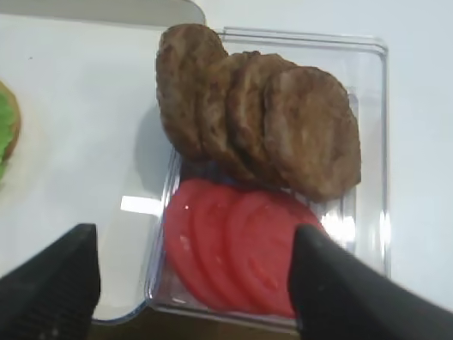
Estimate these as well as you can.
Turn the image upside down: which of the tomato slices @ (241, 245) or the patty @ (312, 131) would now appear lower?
The patty
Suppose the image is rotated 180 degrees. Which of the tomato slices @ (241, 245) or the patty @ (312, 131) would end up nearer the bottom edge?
The patty
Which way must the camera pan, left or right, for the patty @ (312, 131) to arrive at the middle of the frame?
Right
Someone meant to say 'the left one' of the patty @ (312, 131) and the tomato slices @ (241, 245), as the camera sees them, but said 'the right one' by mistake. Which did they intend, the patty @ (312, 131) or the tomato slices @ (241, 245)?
The tomato slices
